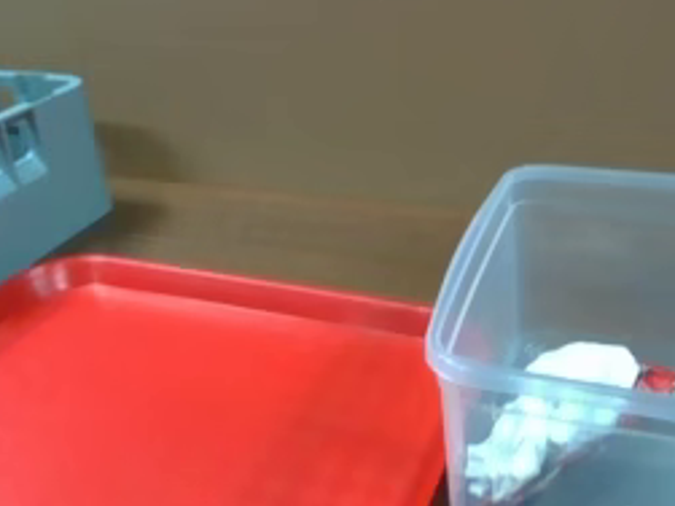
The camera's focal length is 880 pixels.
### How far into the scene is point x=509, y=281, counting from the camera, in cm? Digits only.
39.6

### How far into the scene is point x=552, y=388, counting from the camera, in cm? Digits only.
26.5

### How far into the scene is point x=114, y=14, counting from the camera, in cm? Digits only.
67.1

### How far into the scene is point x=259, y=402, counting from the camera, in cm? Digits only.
43.4

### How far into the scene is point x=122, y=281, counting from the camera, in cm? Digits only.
54.4

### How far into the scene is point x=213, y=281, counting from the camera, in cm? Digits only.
52.3

